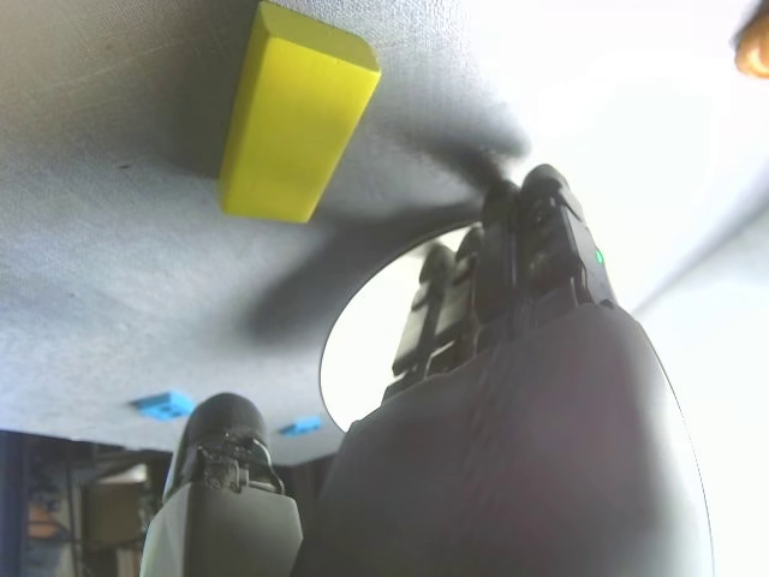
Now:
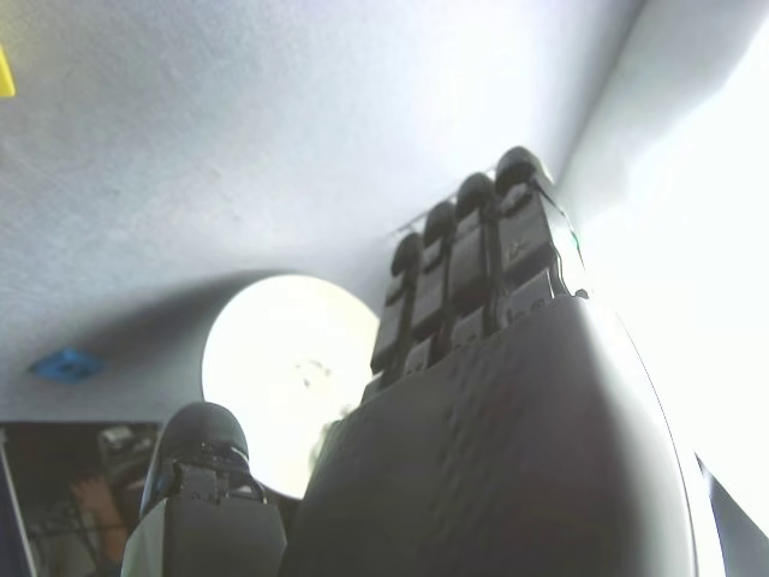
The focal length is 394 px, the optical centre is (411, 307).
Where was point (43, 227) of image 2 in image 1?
[234, 304]
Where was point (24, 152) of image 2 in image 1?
[265, 250]
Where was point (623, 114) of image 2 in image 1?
[747, 292]
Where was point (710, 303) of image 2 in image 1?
out of view
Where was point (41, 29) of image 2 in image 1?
[348, 169]
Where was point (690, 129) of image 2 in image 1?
out of view
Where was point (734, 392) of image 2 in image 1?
out of view
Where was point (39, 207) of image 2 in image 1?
[242, 290]
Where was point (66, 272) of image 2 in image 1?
[224, 338]
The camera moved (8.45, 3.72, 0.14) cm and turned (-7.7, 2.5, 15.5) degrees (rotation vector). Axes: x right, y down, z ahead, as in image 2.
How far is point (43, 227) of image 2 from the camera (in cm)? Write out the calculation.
Match in image 1: (234, 304)
Lens distortion: small
Without the rotation = (234, 304) rotated by (7.7, -2.5, -15.5) degrees = (211, 302)
Shift in x = 211 - 43 = 168 px
Pixels from centre = 211 - 411 = -200 px
Depth = (focal length * move right - pixels from centre * move ahead) / shift = (394 * 8.45 - (-200) * 0.14) / 168 = (3329.3 - (-28)) / 168 = 3357.3 / 168 = 20.0 cm
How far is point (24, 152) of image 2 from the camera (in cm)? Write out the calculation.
Match in image 1: (265, 250)
Lens distortion: too large to triangulate
Estimated depth: about 15.9 cm
